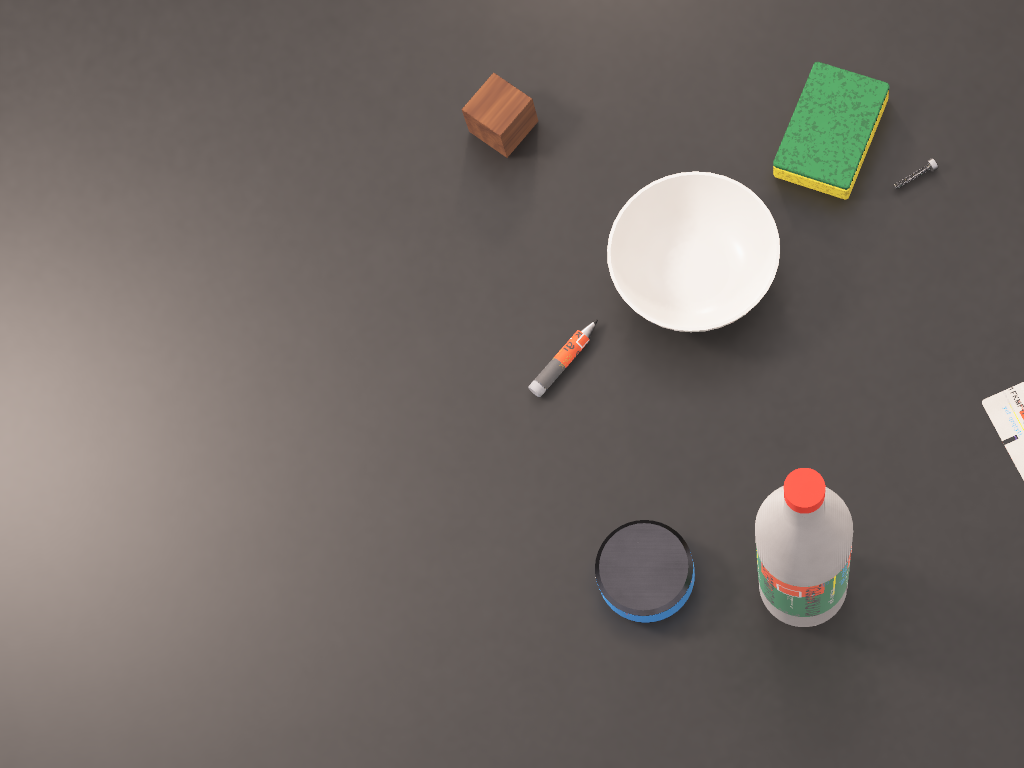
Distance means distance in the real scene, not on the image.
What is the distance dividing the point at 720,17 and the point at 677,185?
8.00 inches

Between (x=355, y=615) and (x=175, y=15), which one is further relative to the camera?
(x=175, y=15)

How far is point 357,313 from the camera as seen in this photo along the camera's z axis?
6.106ft

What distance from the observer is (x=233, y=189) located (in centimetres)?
192.2

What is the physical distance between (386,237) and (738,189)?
33.7cm

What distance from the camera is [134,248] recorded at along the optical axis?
6.283 ft

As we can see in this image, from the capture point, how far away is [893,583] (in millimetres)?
1711

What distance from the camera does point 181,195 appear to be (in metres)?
1.927

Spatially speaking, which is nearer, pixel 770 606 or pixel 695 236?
pixel 770 606

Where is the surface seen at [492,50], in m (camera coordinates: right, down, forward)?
(-0.019, -0.325, 1.934)

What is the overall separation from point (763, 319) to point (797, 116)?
0.638ft

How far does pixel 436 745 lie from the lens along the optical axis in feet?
5.635

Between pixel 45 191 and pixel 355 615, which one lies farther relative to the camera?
pixel 45 191

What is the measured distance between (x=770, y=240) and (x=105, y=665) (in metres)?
0.709

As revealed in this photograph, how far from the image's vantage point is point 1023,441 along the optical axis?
1.735m

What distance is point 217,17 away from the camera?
1.988 meters

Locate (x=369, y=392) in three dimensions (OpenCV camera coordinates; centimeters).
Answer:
(-13.2, 0.8, 183.4)
